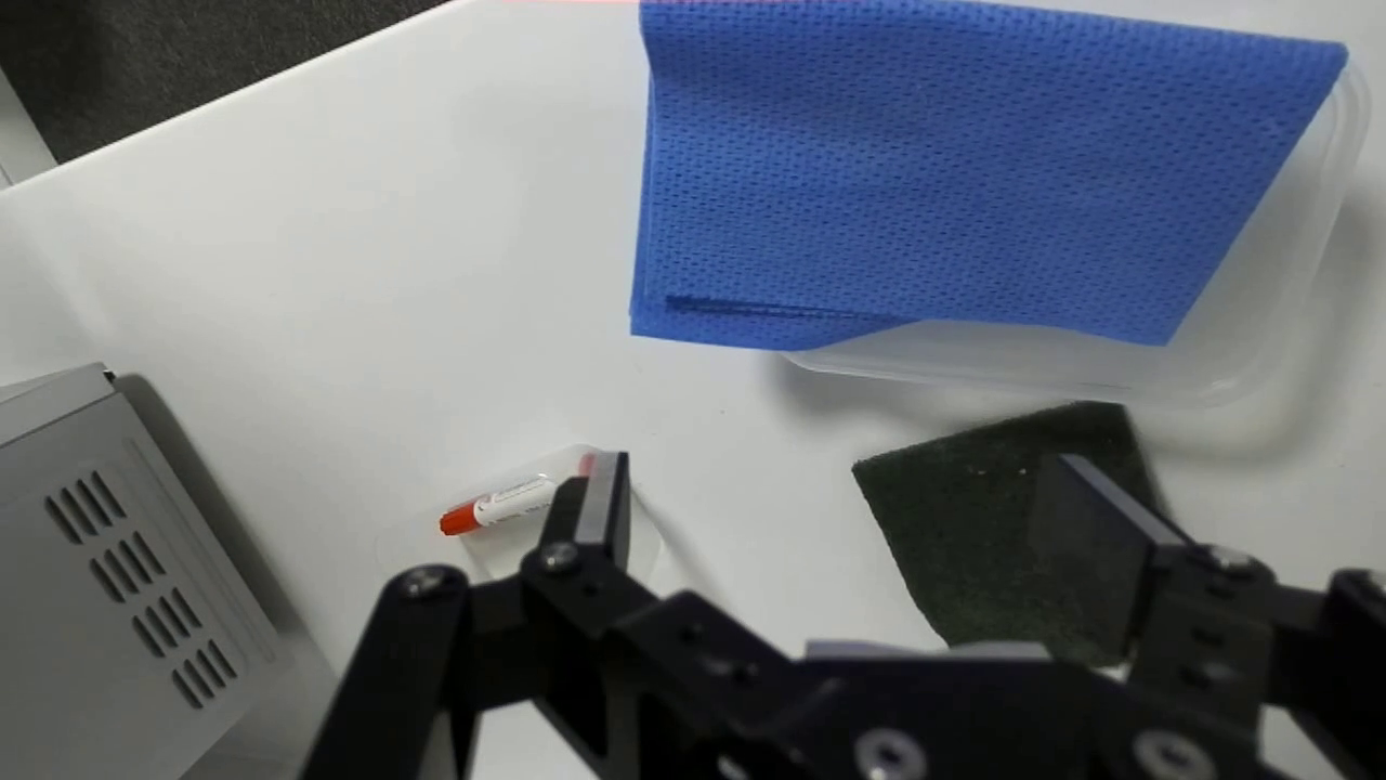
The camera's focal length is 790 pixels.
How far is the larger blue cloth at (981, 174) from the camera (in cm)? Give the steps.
Actual size ≈ 19.1 cm
Edge pixels: (644, 174), (1275, 174)
Size in pixels = 1275 − 644 = 631 px
Depth = focal length × actual size / size in pixels = 790 × 19.1 / 631 = 23.9 cm
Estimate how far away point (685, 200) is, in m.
0.281
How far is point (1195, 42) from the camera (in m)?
0.204
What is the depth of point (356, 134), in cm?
40.7
